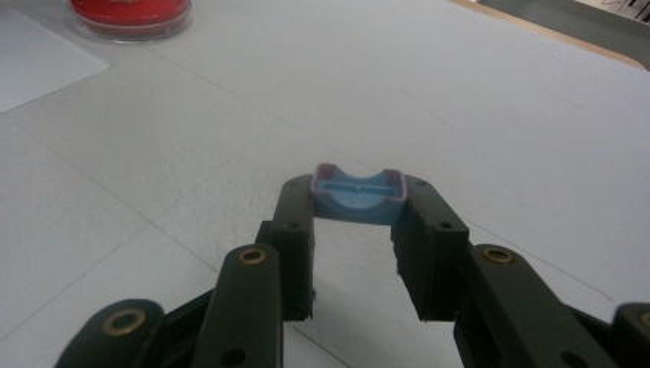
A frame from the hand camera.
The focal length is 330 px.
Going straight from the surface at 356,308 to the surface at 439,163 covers 0.104 metres.
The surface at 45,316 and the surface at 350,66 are 0.221 metres apart.
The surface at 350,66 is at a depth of 0.248 metres.
